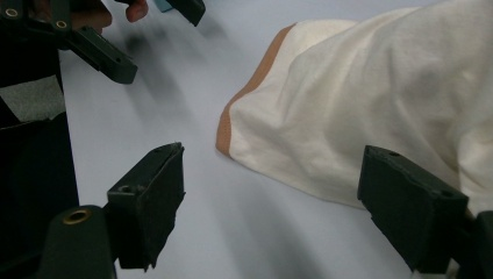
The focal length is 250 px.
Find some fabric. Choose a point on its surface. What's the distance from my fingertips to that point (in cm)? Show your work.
Where the fingertips would meet: at (266, 154), depth: about 11.2 cm
Fabric: at (380, 81), depth: about 11.5 cm
Ahead = object depth - fingertip depth = 11.5 - 11.2 = 0.3 cm
Right of the fingertips: about 5.3 cm
Down from the fingertips: about -3.3 cm
Total distance = sqrt(ahead^2 + right^2 + down^2) = sqrt(0.3^2 + 5.3^2 + (-3.3)^2) = 6.3 cm
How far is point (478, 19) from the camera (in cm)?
9.2
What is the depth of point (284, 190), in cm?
16.4
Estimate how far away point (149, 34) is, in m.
0.29
